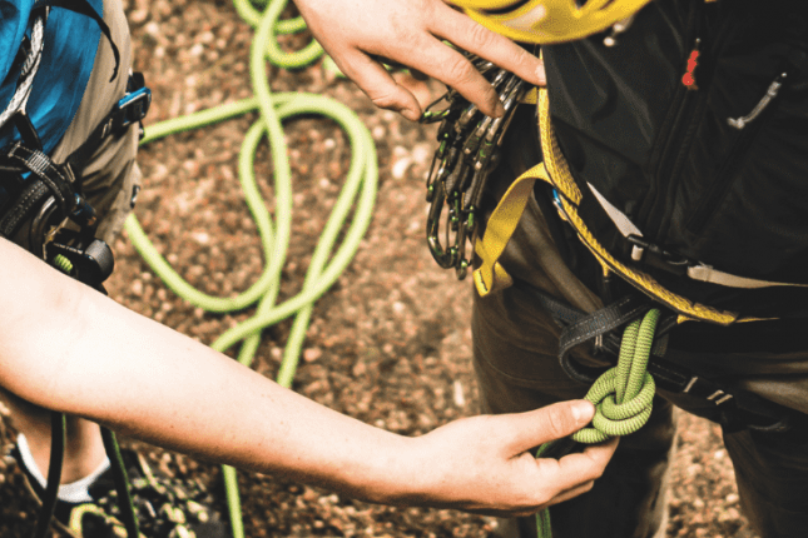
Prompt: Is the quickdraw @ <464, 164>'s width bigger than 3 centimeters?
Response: yes

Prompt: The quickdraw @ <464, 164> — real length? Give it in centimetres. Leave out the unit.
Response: 17.3

